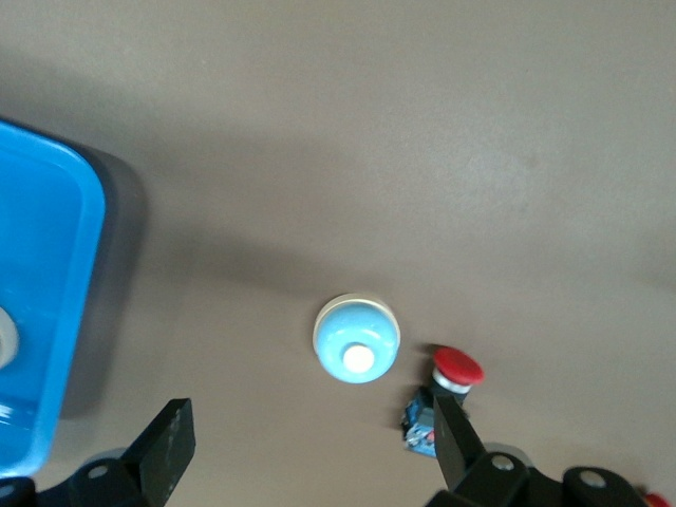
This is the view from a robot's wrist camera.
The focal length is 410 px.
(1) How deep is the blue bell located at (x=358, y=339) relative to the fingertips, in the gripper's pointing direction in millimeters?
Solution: 109 millimeters.
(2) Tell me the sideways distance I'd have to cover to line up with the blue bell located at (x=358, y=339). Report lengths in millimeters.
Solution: Right by 24 millimeters.
